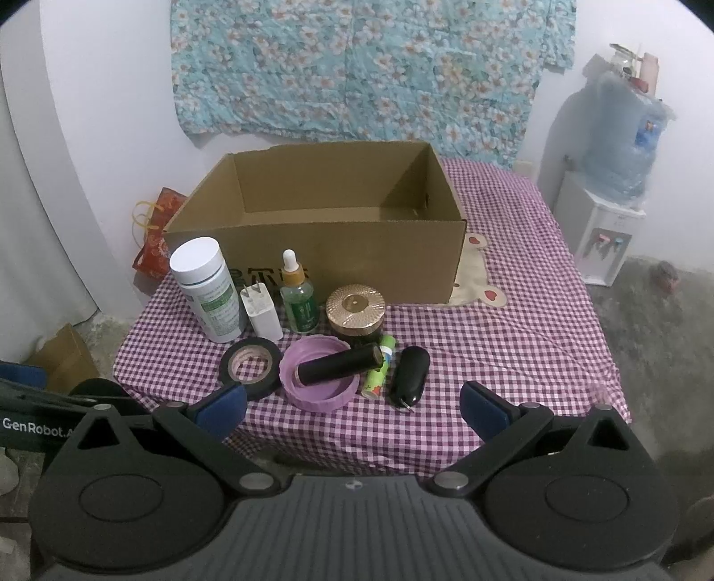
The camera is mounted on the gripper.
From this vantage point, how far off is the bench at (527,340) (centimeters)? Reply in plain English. The camera sees the bench at (527,340) at a depth of 31.8 centimeters.
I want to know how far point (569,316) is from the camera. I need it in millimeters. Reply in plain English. The camera sees point (569,316) at a depth of 339 millimeters.
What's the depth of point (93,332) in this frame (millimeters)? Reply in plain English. In camera coordinates, point (93,332) has a depth of 959 millimeters.
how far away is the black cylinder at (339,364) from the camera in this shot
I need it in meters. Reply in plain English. The black cylinder at (339,364) has a depth from the camera of 0.275 meters.
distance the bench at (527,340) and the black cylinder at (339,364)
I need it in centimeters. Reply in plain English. Straight-line distance, the bench at (527,340) to the black cylinder at (339,364): 20.0 centimeters.
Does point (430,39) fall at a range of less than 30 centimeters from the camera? No
